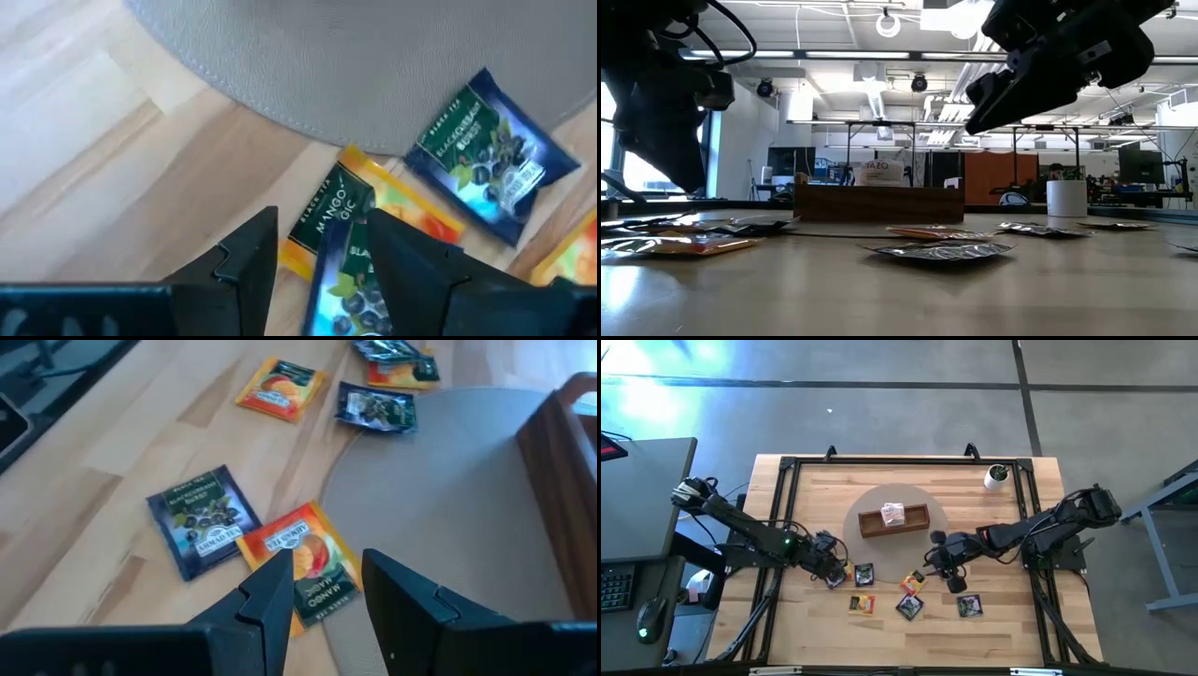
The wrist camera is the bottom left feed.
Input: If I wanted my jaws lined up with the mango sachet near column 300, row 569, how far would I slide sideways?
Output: Left: 1.3 centimetres
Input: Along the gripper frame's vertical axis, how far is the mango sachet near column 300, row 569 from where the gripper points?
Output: Down: 5.3 centimetres
